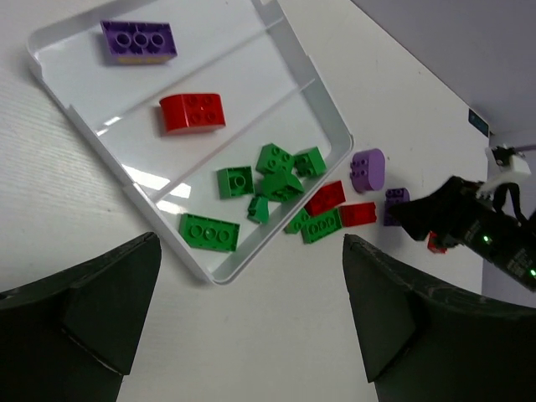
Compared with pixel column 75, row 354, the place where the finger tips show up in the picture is higher.
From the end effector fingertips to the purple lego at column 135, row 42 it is 10 inches.
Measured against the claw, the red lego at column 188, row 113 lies left.
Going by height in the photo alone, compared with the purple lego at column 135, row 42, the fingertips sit lower.
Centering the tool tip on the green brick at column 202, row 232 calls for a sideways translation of 2 inches left.
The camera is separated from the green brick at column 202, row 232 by 13 inches.
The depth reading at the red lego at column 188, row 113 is 12 inches.
